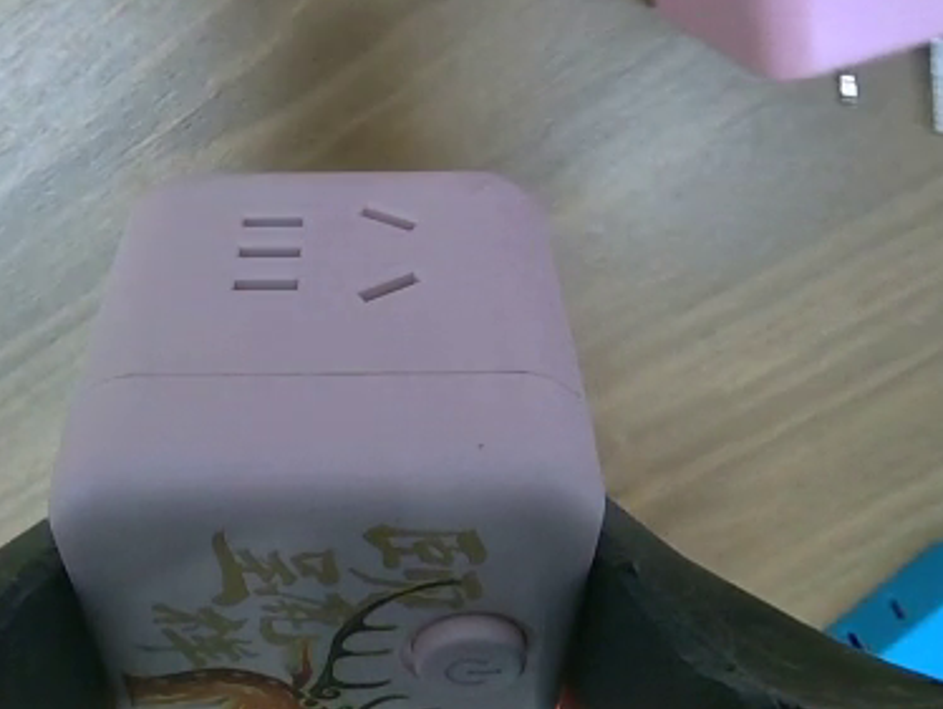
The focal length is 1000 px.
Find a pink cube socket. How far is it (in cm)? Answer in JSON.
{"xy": [331, 480], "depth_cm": 9.9}
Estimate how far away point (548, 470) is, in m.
0.10
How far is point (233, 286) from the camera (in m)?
0.12
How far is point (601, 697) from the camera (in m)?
0.11
